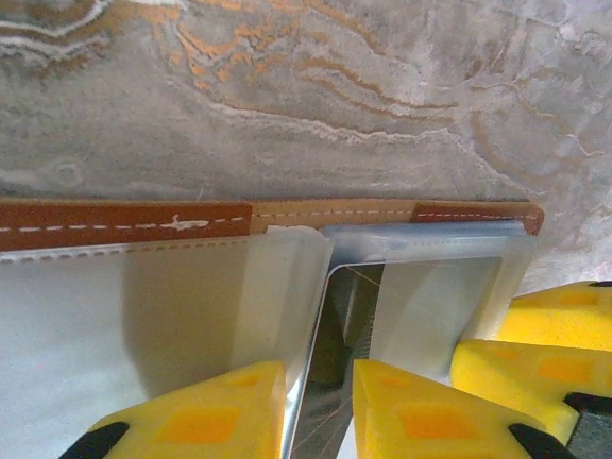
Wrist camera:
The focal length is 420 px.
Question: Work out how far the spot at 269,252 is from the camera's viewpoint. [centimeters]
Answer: 8.1

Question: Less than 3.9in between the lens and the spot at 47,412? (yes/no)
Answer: Yes.

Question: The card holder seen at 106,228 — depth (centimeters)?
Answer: 6.5

